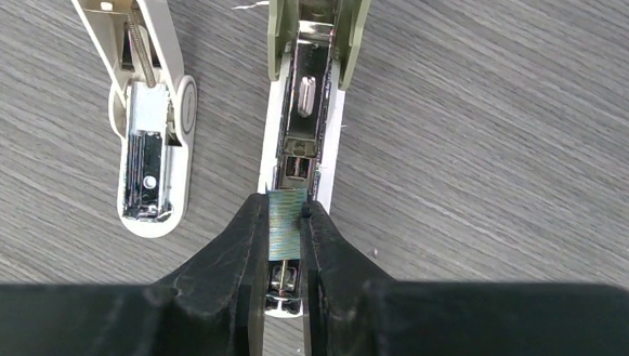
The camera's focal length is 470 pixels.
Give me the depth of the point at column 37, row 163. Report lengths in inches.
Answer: I'd say 7.6 in.
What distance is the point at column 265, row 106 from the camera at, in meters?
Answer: It's roughly 0.195 m from the lens.
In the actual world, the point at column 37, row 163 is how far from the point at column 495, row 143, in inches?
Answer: 7.7 in or so.
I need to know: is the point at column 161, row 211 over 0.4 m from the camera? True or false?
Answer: false
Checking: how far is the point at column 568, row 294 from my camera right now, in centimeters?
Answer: Roughly 3.5 cm.
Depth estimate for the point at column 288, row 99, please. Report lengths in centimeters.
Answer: The point at column 288, row 99 sits about 14.6 cm away.
